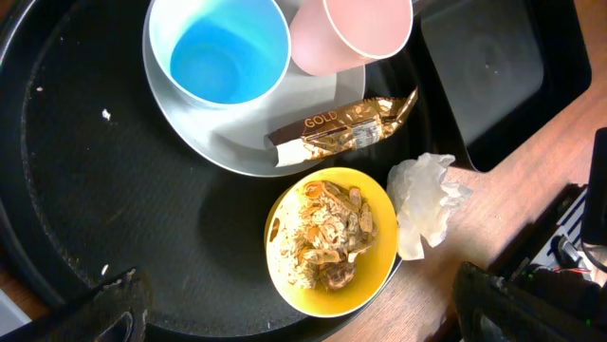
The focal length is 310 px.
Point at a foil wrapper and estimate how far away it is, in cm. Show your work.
Position in the image: (346, 128)
Opposite edges: (340, 108), (353, 149)
Span in pixels = √((353 - 340)² + (149 - 108)²) = 43 px
Real span ≈ 3.8 cm
Distance from the camera = focal length · real span / span in pixels = 310 · 3.8 / 43 = 27.4 cm
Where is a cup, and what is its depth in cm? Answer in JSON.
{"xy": [336, 41], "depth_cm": 20.4}
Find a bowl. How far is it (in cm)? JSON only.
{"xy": [319, 303], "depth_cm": 25.7}
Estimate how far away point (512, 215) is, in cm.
41.6
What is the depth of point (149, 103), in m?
0.236
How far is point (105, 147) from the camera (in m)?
0.224
